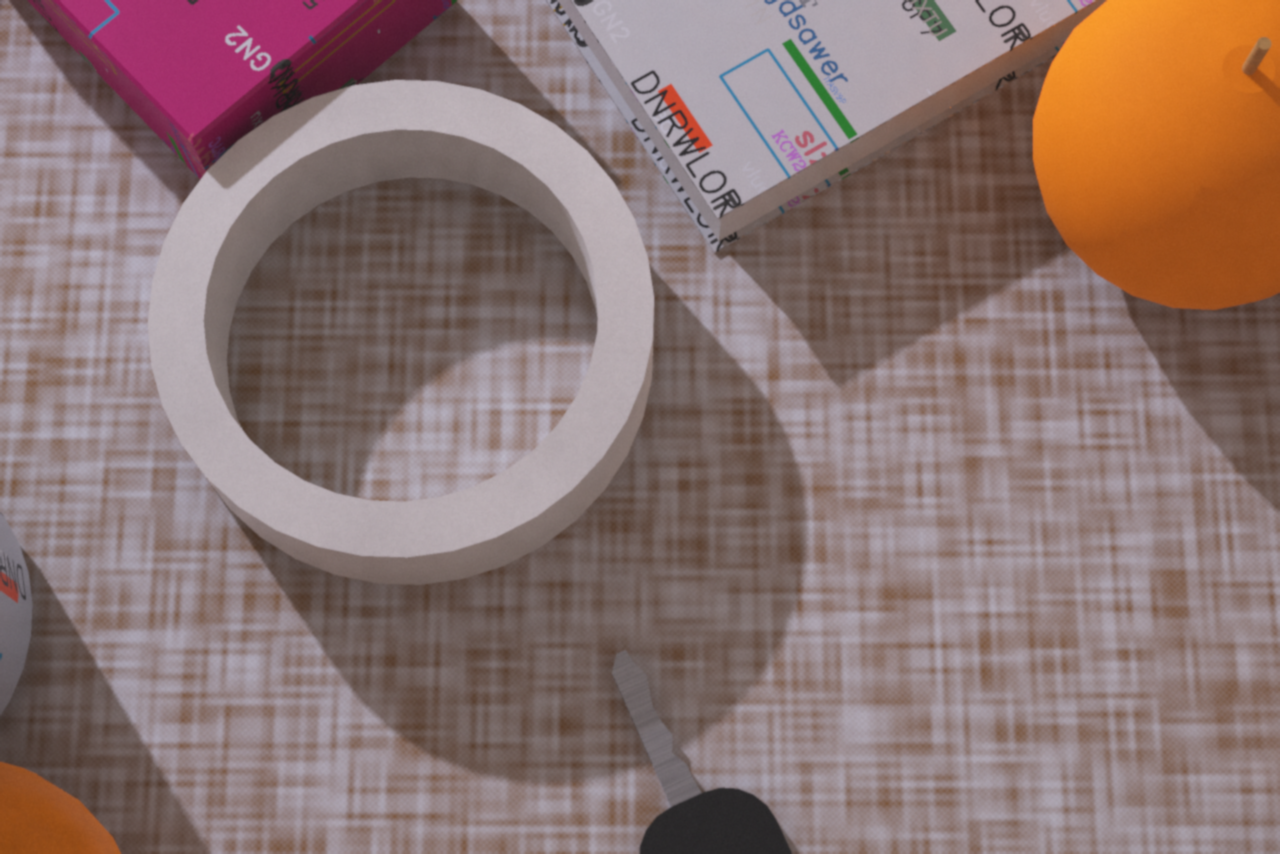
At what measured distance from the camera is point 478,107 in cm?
42.5

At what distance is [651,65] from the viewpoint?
17.03 inches

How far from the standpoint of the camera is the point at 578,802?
1.345ft

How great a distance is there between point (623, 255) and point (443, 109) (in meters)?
0.05

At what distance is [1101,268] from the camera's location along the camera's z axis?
412 mm

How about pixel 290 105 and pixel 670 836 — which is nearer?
pixel 670 836

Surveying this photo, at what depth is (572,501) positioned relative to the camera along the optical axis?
0.41 metres

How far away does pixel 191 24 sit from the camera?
42.4cm

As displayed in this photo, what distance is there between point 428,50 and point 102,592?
13.2 centimetres

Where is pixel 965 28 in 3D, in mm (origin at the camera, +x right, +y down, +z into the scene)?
(66, -81, 435)

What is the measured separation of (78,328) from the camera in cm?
43.7

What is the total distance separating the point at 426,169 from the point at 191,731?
0.404ft

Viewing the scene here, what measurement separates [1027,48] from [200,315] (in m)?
0.18

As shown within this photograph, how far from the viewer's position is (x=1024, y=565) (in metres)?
0.42

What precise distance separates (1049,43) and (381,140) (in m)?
0.14

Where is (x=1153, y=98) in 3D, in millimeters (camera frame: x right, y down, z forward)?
(93, -60, 389)

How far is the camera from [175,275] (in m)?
0.41

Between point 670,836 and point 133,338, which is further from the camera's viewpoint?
point 133,338

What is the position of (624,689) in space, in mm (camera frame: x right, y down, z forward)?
(-3, 51, 413)

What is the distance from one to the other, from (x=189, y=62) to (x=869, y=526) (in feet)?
0.53
